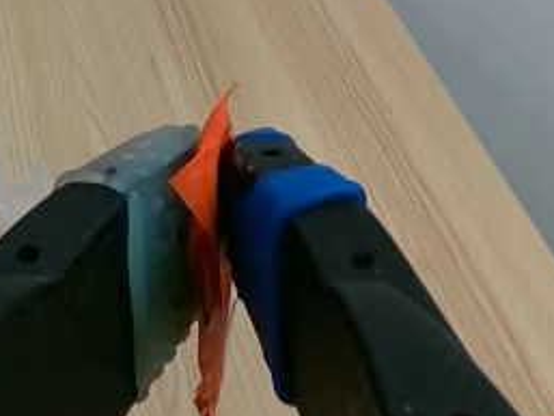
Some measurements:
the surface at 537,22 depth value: 951 mm
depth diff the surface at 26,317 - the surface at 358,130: -586 mm
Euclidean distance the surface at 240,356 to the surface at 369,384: 437 mm
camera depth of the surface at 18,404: 81 mm
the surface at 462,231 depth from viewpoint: 627 mm
